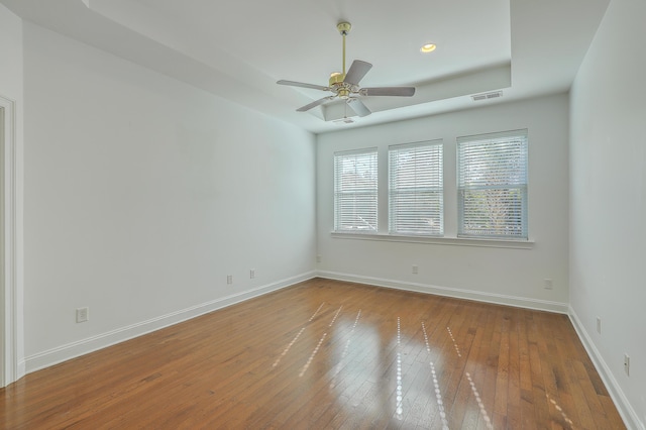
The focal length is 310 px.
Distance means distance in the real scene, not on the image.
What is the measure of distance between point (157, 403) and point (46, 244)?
1.66m

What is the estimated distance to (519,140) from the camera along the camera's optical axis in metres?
4.24

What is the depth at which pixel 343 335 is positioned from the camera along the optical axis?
329 cm

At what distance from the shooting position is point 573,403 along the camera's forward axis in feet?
6.97

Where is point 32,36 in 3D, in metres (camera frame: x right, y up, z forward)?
(-2.35, 1.44, 2.53)

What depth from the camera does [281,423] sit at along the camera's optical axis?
1.93 metres

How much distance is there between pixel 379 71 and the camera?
12.4 ft

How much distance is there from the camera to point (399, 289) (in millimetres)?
5148

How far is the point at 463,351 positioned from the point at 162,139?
3803 mm

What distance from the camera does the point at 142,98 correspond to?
3.31 m

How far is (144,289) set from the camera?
132 inches

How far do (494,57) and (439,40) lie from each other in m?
0.80

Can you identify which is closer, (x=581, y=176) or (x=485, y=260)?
(x=581, y=176)

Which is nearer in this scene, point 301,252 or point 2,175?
point 2,175

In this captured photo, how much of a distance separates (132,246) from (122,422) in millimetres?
1776

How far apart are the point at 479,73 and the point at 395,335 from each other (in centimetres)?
329

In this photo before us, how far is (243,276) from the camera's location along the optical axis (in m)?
4.58

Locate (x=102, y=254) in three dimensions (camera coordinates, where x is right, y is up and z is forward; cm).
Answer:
(-212, -38, 300)

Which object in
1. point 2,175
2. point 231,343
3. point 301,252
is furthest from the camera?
point 301,252

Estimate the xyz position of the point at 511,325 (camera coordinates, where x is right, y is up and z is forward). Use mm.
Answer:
(2140, -1257, 3557)

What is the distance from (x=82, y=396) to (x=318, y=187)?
4611 mm

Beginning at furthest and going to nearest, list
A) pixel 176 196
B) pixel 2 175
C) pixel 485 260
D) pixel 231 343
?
pixel 485 260 > pixel 176 196 > pixel 231 343 > pixel 2 175

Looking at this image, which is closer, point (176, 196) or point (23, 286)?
point (23, 286)
